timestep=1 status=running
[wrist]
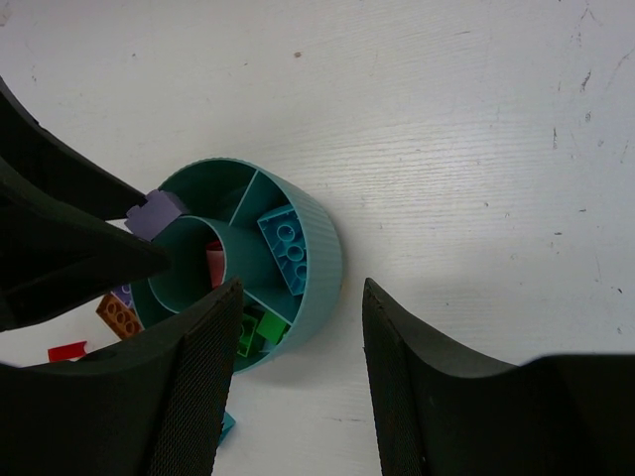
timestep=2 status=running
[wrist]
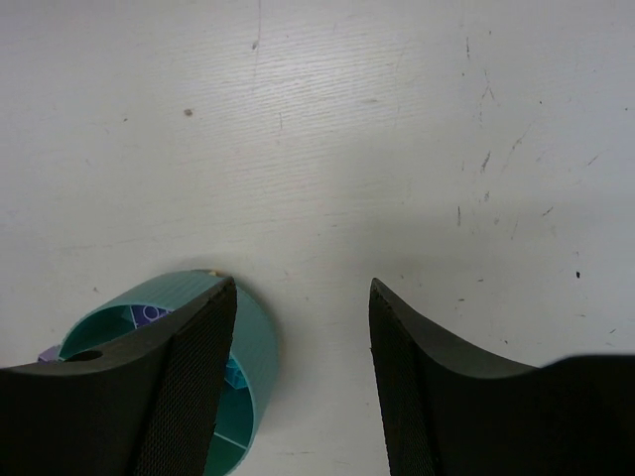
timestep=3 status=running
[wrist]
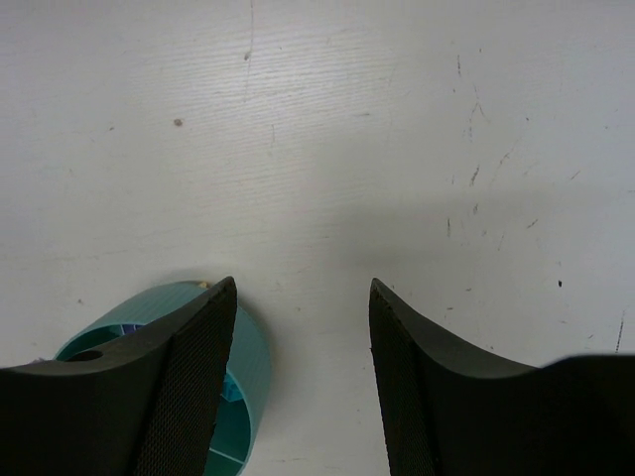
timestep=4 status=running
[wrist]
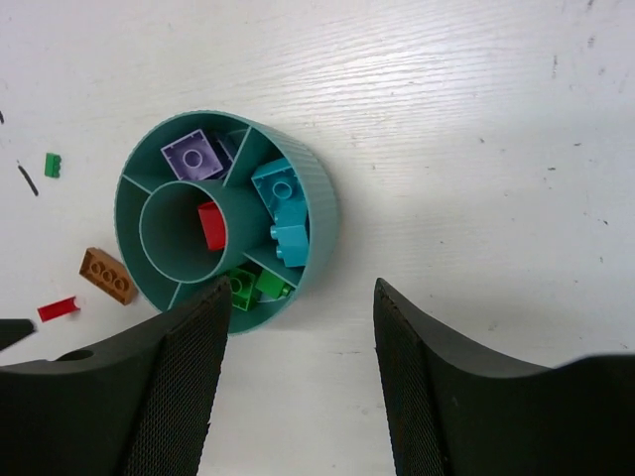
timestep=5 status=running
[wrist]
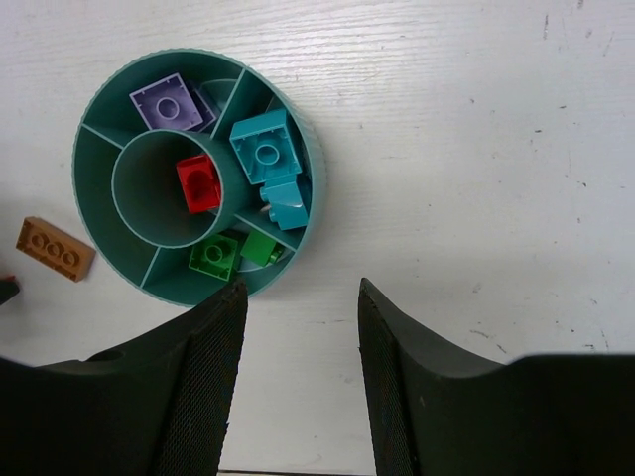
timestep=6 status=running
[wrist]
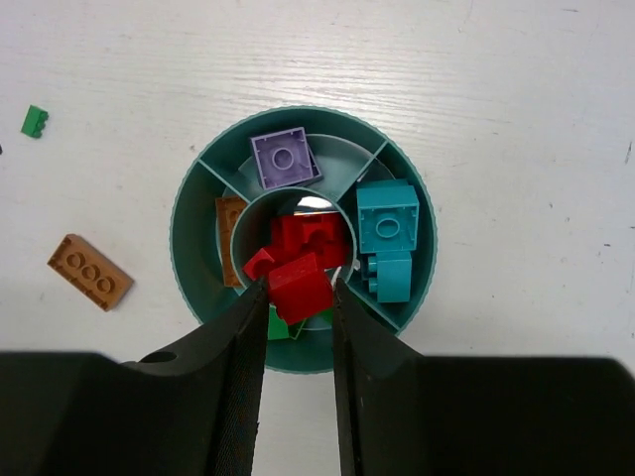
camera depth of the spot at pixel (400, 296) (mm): 224
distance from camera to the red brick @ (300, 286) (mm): 135
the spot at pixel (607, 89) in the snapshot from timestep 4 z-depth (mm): 258
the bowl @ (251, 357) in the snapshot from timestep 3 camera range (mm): 281
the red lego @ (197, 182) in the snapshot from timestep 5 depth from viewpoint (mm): 225
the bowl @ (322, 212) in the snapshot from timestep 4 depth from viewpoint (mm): 255
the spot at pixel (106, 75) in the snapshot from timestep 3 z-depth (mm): 299
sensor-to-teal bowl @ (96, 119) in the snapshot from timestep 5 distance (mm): 230
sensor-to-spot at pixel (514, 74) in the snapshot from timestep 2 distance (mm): 273
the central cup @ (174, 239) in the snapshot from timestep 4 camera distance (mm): 260
